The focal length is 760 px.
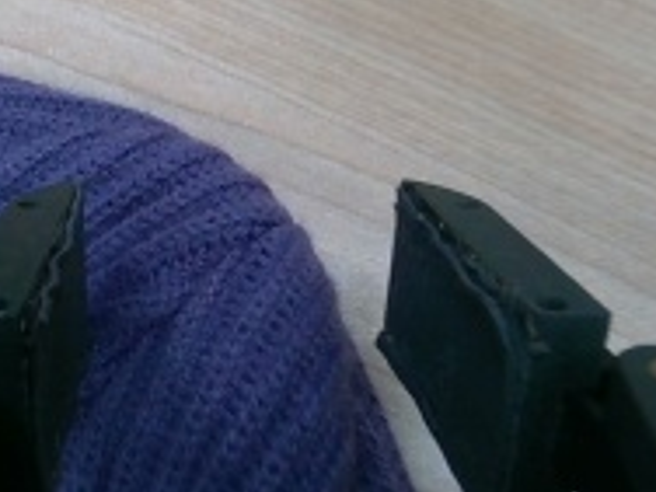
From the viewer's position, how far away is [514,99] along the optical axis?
14.4cm

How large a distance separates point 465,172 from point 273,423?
6.5cm

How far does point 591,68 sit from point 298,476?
0.310 feet

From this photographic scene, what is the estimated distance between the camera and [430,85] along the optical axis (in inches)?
5.64

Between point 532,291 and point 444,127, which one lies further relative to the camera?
point 444,127

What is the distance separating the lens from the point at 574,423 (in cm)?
7.7

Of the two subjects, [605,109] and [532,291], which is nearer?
[532,291]

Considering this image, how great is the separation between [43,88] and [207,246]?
4.8 centimetres

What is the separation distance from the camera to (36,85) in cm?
12.6

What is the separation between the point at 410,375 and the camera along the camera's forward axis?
10.0cm

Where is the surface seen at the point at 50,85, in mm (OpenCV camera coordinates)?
(-52, -30, 136)

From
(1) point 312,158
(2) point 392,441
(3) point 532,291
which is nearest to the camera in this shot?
(3) point 532,291

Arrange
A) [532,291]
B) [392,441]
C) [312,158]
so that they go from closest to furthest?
[532,291], [392,441], [312,158]

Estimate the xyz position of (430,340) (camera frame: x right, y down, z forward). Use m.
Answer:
(0.011, 0.011, 0.093)

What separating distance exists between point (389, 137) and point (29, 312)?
0.278ft

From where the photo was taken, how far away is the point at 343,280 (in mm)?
130

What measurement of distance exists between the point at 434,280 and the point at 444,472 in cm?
2.9

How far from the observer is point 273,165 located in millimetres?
137

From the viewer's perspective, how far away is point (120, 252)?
102 mm

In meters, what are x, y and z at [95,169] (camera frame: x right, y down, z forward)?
(-0.035, -0.012, 0.111)

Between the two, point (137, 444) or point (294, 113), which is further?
point (294, 113)

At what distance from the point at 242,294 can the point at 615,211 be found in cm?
7.3

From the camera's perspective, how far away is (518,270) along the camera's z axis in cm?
8.1
